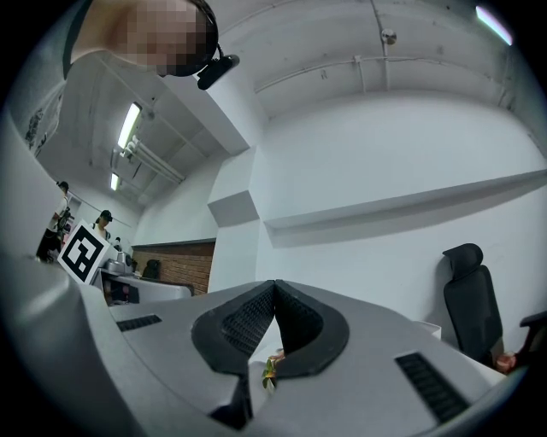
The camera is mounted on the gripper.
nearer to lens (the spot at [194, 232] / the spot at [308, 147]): The spot at [308, 147]
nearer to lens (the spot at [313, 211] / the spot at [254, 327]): The spot at [254, 327]
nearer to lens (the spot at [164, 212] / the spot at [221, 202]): The spot at [221, 202]
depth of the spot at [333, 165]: 80.3 centimetres
